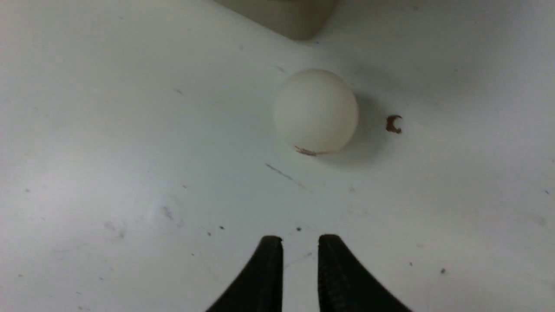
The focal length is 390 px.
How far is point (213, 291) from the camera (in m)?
0.195
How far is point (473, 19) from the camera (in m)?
0.216
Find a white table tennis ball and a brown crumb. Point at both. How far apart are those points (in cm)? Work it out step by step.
White table tennis ball: pixel (317, 108), depth ≈ 17.0 cm
Brown crumb: pixel (390, 127), depth ≈ 20.6 cm
Gap in the image plane ≈ 4.1 cm
Depth gap = 20.6 - 17.0 = 3.6 cm
Straight-line distance = sqrt(gap in the image plane^2 + depth gap^2) = sqrt(4.1^2 + 3.6^2) = 5.5 cm
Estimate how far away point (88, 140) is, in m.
0.218
